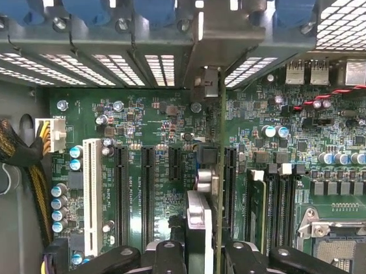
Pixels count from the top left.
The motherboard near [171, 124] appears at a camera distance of 19.5 cm.
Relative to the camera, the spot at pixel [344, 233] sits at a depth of 20.0 cm.
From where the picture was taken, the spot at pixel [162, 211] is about 19.7 cm away.
